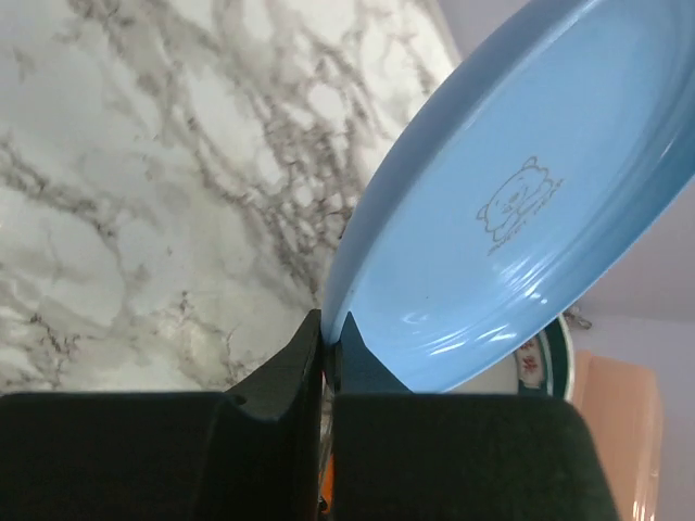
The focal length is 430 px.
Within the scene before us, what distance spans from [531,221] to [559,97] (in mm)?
66

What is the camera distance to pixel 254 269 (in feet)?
1.18

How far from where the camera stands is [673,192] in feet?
0.61

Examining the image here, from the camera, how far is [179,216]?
31.0cm

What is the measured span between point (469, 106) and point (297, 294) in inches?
12.93

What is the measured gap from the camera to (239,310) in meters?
0.35

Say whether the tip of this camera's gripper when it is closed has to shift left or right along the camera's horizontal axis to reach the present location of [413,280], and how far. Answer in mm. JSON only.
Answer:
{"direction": "right", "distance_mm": 31}

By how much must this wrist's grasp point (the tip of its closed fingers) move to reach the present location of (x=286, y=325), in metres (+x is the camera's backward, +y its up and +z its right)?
(-0.239, -0.035, -0.052)

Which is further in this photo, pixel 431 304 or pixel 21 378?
pixel 21 378

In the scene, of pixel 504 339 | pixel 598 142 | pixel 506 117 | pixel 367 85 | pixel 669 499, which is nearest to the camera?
pixel 506 117

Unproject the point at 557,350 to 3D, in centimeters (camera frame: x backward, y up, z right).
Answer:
(-32.6, -6.5, 16.0)

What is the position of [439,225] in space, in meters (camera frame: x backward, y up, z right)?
(-0.149, 0.014, 0.031)

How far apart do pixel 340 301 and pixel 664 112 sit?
15.5 cm

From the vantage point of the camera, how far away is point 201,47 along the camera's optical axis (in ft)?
1.05

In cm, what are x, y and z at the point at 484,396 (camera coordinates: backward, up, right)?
(-3.4, -1.1, 1.1)

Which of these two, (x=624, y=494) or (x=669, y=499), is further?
(x=669, y=499)

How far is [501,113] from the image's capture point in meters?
0.12

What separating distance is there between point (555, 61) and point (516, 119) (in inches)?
0.72

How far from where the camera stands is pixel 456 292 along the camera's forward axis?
7.57 inches

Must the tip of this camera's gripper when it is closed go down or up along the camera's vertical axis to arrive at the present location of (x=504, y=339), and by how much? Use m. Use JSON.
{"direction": "down", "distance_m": 0.020}

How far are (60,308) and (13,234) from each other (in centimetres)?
4.9

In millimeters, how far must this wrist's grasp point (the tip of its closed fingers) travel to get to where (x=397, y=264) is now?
30

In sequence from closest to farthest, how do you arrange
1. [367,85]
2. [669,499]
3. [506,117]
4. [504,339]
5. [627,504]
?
[506,117] → [504,339] → [367,85] → [627,504] → [669,499]

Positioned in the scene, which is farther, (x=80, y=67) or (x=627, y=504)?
(x=627, y=504)

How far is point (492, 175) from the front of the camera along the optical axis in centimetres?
14.5

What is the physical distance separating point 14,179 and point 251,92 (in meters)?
0.18

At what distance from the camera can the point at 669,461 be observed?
2.599 feet
